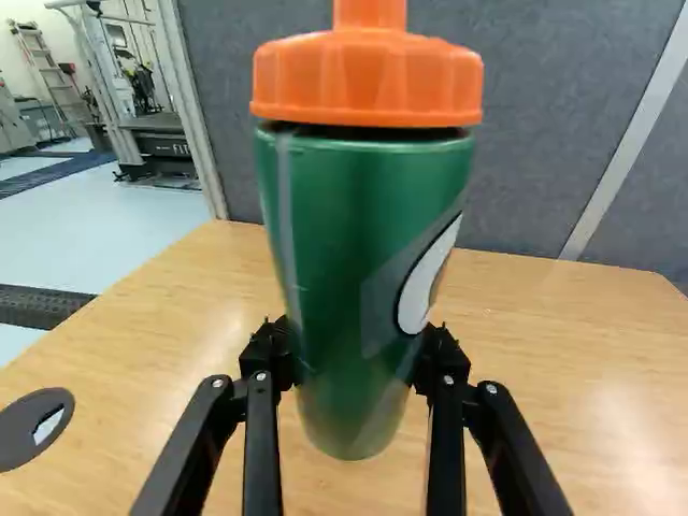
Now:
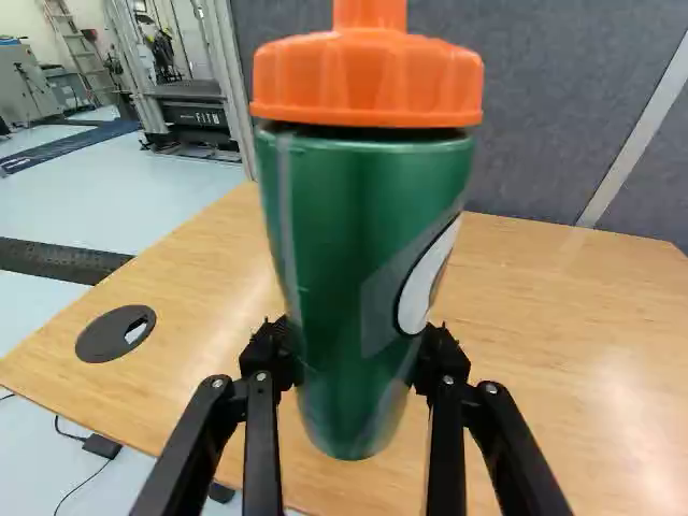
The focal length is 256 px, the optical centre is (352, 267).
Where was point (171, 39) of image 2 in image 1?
[151, 73]
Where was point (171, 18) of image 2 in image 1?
[152, 53]
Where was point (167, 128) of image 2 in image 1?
[142, 159]
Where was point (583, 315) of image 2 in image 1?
[582, 370]
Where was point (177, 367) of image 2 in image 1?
[90, 479]
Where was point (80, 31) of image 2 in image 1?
[57, 65]
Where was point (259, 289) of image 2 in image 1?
[207, 359]
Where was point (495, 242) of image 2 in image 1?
[478, 282]
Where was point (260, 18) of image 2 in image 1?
[217, 54]
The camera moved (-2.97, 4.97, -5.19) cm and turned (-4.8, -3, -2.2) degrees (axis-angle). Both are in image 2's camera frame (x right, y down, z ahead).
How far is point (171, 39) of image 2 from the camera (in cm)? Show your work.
In image 1: (151, 73)
Lens distortion: too large to triangulate
Estimated depth ~ 508.6 cm
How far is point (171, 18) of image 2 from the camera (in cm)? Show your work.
In image 1: (152, 53)
Lens distortion: too large to triangulate
Estimated depth ~ 488.5 cm
